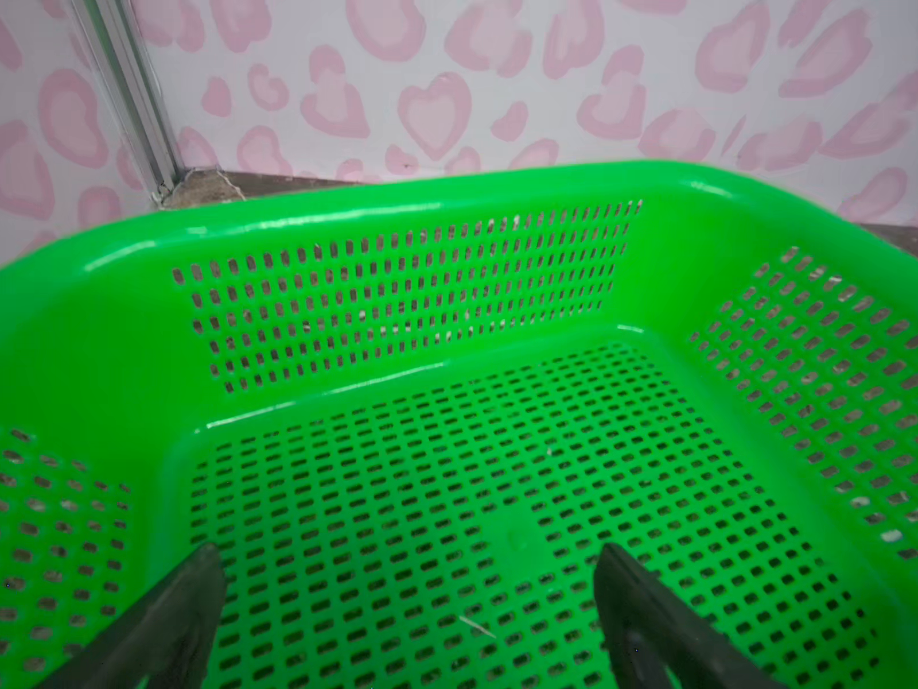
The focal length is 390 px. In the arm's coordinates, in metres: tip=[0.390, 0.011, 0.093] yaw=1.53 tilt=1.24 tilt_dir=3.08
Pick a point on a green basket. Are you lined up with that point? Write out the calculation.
Green basket: at (406, 388)
Going straight down, the gripper lands at: (388, 646)
Error right in the image: about 0.010 m
Error up in the image: about 0.129 m
Image right, in the arm's axes = (cos(yaw), sin(yaw)) = (cos(1.53), sin(1.53)) = (0.041, 0.999)
Image up, in the arm's axes = (-sin(yaw), cos(yaw)) = (-0.999, 0.041)
Move = error right * image right + error up * image up = 0.010 * (0.041, 0.999) + 0.129 * (-0.999, 0.041) = (-0.128, 0.015) m
Goal = tip + move = (0.390, 0.011) + (-0.128, 0.015) = (0.262, 0.026) m
Distance to move = sqrt((-0.128)^2 + 0.015^2) = 0.129 m
Lined up (within 0.02 m)? 0.129 >= 0.02, so no
